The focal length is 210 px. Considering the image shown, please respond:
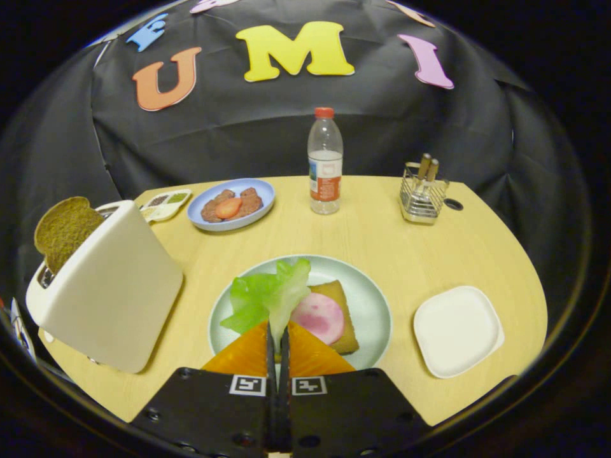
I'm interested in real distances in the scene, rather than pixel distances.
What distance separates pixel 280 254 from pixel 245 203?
17.6cm

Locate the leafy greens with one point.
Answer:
(268, 296)

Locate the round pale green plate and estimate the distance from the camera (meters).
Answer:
(373,305), 0.216 meters

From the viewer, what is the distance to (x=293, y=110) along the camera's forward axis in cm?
54.0

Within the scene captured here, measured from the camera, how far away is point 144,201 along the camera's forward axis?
1.785 ft

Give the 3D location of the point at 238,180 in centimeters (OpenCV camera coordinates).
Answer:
(-17.0, -14.4, 49.8)

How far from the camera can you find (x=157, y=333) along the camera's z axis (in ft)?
0.57

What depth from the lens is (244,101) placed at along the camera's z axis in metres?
0.51

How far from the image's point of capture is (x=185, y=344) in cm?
17.9

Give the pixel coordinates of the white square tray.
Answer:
(459, 331)

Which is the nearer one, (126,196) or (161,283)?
(161,283)

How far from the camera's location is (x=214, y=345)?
0.521 ft

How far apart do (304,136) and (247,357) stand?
2.186 feet

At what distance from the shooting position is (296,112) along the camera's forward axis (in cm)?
54.4

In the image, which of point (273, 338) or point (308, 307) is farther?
point (308, 307)

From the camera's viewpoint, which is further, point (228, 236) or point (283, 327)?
point (228, 236)

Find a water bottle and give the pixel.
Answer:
[326,162]

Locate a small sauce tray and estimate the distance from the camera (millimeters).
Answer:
(166, 203), 469 millimeters

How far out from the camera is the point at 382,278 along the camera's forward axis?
0.877ft

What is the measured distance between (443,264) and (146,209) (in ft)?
2.31

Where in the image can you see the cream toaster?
(112, 289)

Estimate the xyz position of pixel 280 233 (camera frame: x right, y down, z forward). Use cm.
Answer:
(-4.3, 1.0, 36.4)

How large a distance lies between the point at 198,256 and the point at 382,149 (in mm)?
658
